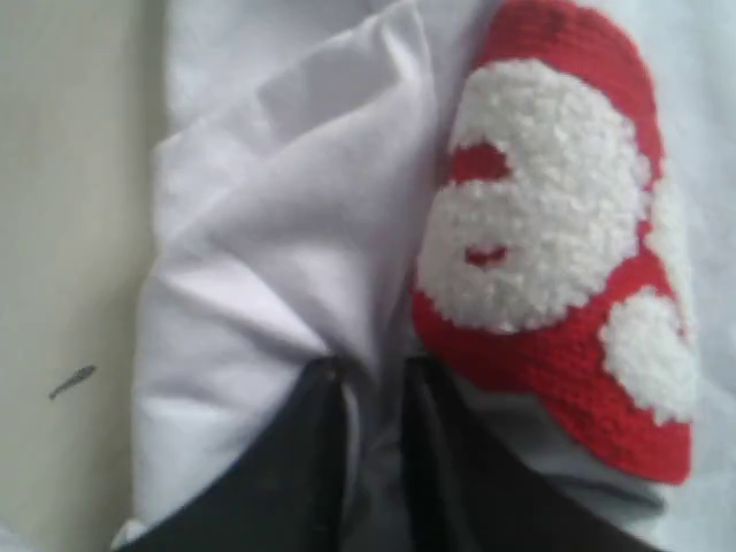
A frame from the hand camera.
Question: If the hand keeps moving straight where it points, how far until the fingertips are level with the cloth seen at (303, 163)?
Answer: Approx. 1.3 centimeters.

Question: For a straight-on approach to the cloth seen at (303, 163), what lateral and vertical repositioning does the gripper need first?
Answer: Left: 1.4 centimeters, up: 4.8 centimeters.

